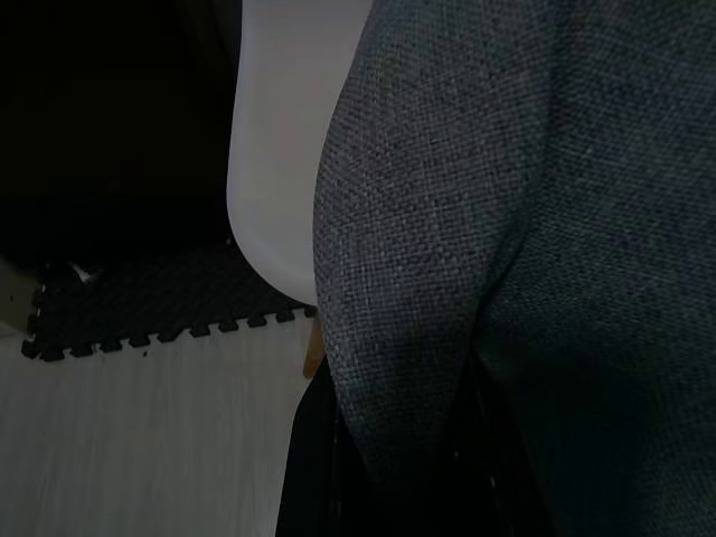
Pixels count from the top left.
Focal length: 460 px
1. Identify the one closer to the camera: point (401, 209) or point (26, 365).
point (401, 209)
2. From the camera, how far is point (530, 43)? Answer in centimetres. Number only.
6
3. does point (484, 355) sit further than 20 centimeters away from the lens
No.
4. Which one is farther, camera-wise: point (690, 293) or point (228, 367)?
point (228, 367)
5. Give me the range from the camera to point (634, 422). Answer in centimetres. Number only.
8
